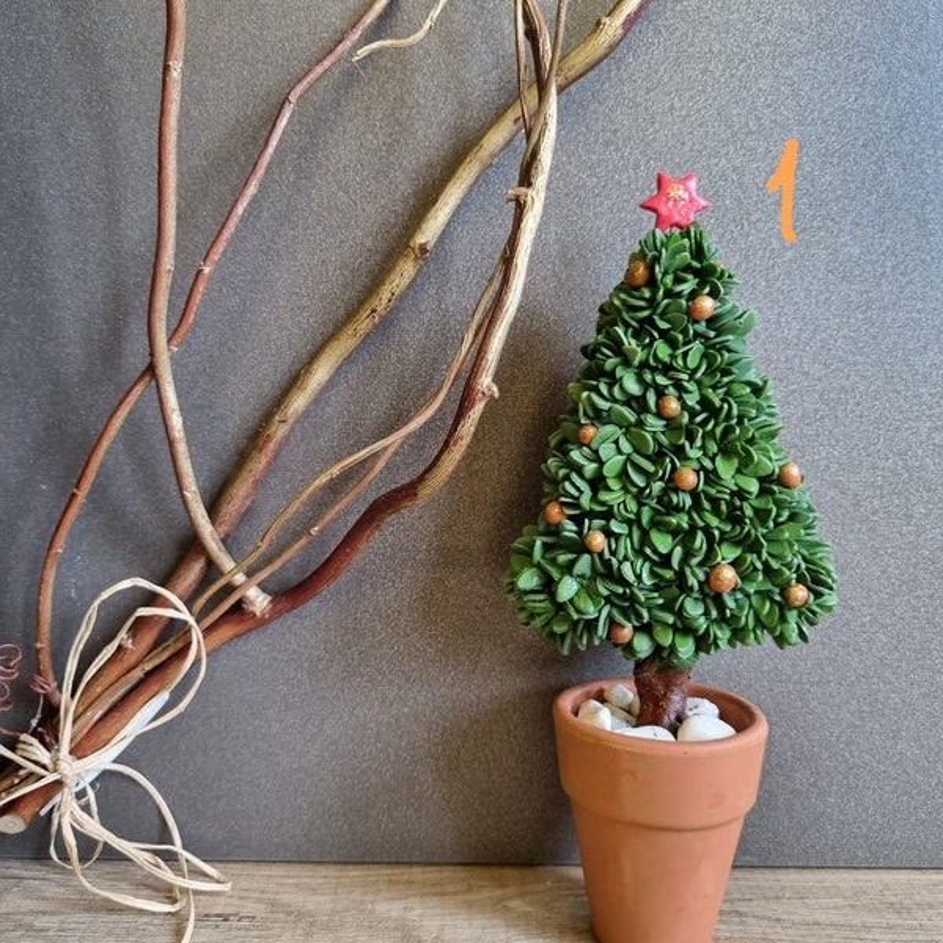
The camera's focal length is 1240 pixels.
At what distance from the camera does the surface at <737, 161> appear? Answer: 0.402 meters, roughly.
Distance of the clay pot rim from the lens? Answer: Looks like 0.347 meters.
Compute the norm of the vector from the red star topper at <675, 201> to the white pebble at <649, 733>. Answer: Just about 0.155 meters.
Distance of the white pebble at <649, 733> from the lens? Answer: That's 0.361 meters.
